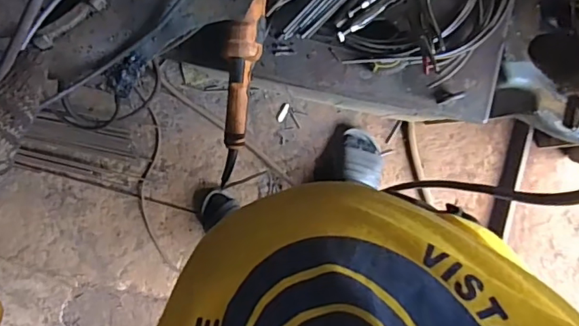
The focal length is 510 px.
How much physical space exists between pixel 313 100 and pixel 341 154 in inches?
5.91

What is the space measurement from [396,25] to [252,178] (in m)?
0.647

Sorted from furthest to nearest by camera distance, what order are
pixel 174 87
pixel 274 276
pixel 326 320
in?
pixel 174 87 → pixel 274 276 → pixel 326 320

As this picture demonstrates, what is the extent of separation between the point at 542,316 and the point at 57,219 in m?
1.269

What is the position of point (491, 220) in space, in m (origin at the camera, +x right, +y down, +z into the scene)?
(0.475, 0.131, 1.320)

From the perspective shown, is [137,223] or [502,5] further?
[137,223]

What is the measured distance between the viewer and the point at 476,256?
0.317 m

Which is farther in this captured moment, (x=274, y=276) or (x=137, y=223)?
(x=137, y=223)

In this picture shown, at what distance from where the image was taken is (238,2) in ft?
1.433

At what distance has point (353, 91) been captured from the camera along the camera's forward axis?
763mm

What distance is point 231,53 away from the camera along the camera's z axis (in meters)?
0.708

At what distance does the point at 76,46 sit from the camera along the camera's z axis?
1.435 ft

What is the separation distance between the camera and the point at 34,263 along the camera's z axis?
131.0 centimetres

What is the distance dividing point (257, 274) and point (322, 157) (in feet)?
3.326

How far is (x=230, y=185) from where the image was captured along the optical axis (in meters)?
1.281

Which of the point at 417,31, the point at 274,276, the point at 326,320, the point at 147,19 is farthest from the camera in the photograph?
the point at 417,31

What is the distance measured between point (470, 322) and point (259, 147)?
1.047 metres

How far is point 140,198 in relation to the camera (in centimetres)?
130.3

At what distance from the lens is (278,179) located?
1296 millimetres

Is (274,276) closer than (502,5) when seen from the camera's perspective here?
Yes

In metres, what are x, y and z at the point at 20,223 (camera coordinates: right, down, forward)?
(-0.722, 0.161, 1.313)

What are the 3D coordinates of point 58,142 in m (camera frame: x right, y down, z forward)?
(-0.600, -0.053, 1.258)

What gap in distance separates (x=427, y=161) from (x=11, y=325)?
1.152m
